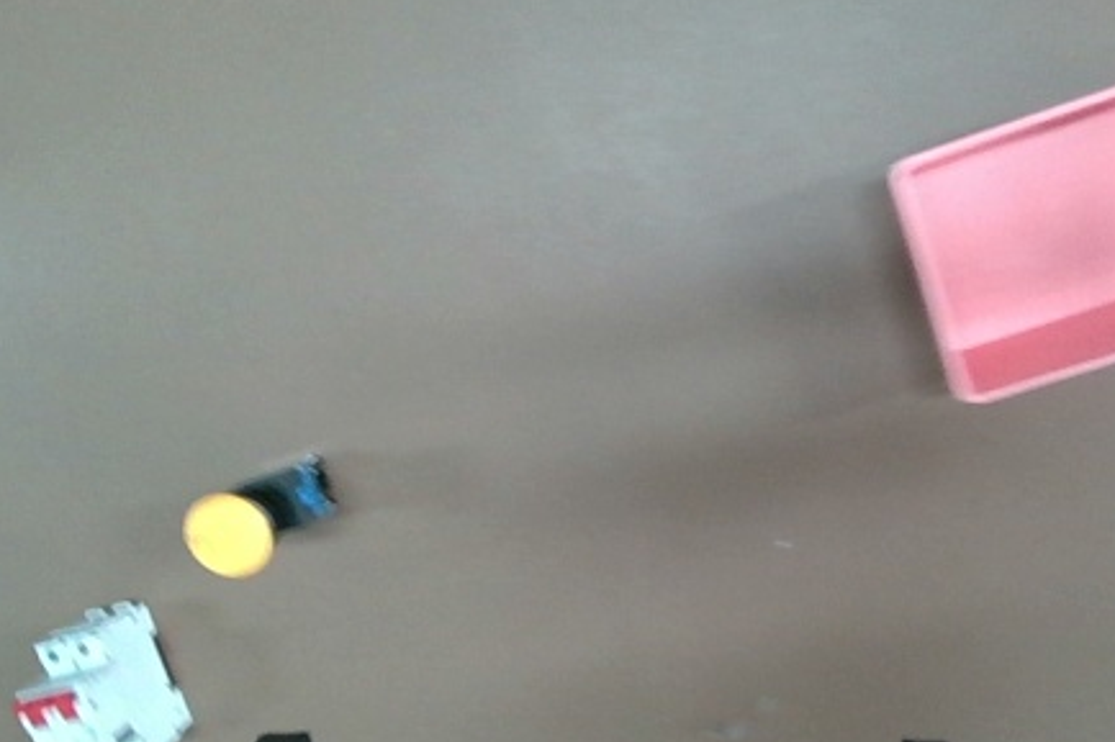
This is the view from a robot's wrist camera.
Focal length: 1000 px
1. Toward the pink bin at column 1095, row 232: must the yellow button shift left or right in the frame?
right
2. Is the yellow button too wide for the fingers, given they open to 3 cm? Yes or no?
yes
3. Please state whether the pink bin at column 1095, row 232 is down or up from the yellow button in the image frame.
up
